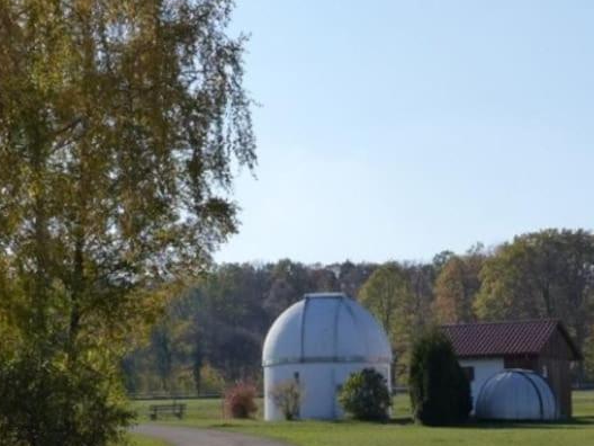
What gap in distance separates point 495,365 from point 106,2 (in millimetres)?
55542

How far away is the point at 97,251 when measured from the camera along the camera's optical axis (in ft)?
94.3

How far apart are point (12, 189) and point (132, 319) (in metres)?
11.2

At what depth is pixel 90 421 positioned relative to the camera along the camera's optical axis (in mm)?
30555

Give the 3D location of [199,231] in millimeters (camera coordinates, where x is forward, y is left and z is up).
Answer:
(29247, 2038, -177)

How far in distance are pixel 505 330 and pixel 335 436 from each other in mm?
27524

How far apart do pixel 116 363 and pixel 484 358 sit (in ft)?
150

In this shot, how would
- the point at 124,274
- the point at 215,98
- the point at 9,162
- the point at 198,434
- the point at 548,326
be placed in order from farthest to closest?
the point at 548,326
the point at 198,434
the point at 124,274
the point at 215,98
the point at 9,162

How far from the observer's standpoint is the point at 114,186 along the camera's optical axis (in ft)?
73.1

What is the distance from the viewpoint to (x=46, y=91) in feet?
67.3

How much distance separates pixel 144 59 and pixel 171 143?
1.44m

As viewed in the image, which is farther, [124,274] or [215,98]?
[124,274]

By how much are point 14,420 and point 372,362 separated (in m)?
49.3

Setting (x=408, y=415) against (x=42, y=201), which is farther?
(x=408, y=415)

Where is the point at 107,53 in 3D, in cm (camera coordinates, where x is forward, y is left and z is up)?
(2213, 299, 268)

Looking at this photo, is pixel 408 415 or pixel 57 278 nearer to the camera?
pixel 57 278

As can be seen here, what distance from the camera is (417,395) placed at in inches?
2512

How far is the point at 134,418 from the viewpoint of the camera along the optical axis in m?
32.0

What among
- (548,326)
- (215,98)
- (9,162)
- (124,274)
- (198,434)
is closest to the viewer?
(9,162)

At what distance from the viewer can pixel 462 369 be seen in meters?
65.2

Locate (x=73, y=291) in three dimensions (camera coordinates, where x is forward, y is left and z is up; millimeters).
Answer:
(26556, 4242, -1294)

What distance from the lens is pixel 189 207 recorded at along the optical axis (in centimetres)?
2577

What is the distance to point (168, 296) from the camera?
1268 inches
